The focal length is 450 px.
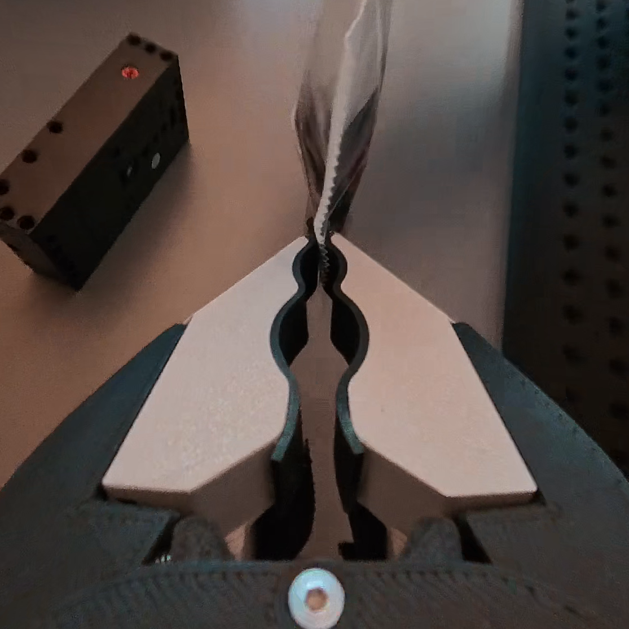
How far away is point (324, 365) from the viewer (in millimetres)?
223

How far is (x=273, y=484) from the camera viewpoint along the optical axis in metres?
0.074

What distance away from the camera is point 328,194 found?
0.112 m

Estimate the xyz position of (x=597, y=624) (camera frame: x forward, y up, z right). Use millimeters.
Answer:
(52, -34, 31)

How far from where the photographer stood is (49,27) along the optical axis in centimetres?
25.8

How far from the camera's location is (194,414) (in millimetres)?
77

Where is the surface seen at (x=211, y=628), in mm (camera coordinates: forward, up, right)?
(49, -32, -11)

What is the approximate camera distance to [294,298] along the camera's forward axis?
10.3 centimetres

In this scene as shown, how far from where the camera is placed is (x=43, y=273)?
210mm

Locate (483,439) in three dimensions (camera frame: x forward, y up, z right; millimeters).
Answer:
(72, -19, 26)

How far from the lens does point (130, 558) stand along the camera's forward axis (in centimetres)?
5.9

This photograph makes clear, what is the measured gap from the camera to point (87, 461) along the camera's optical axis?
0.229 feet
